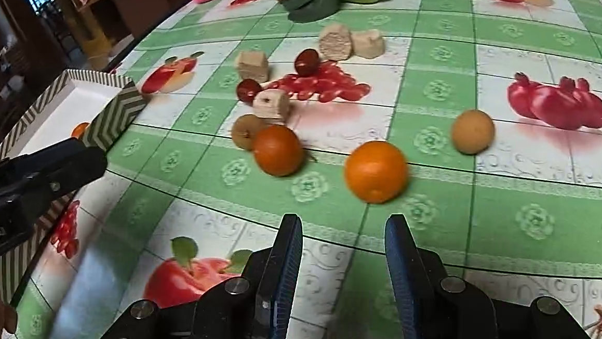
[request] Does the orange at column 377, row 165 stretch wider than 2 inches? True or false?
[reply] false
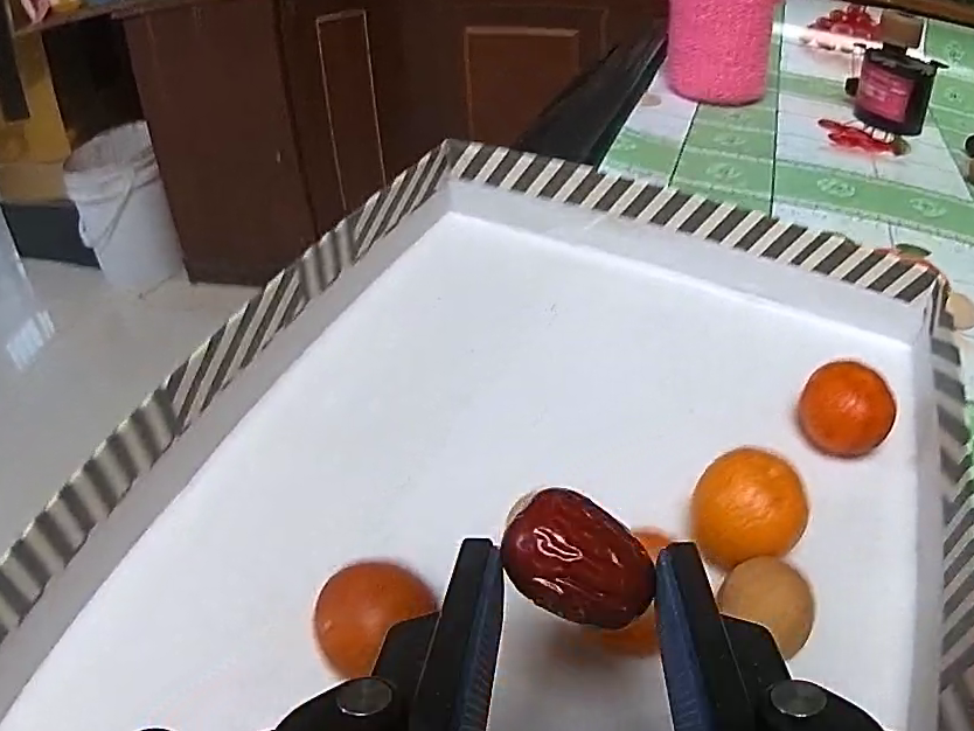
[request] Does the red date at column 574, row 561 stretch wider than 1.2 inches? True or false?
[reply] false
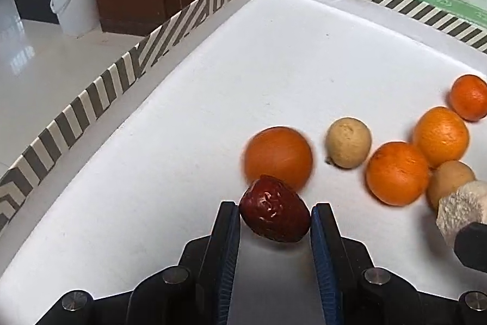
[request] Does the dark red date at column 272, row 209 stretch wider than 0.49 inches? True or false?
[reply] true
